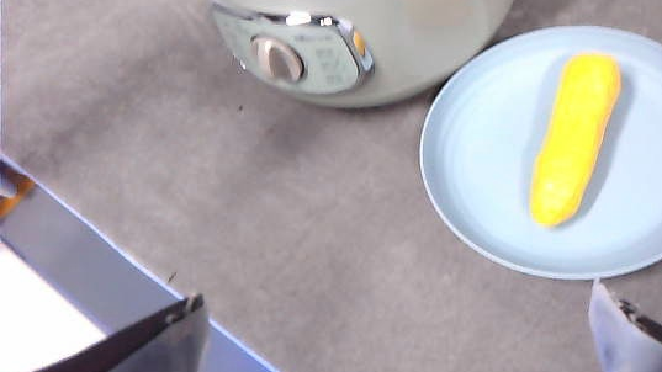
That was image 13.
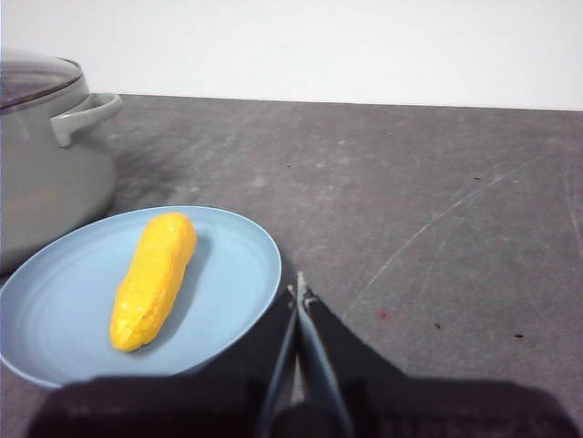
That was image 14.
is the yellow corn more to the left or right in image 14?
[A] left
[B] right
A

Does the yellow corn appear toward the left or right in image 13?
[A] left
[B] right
B

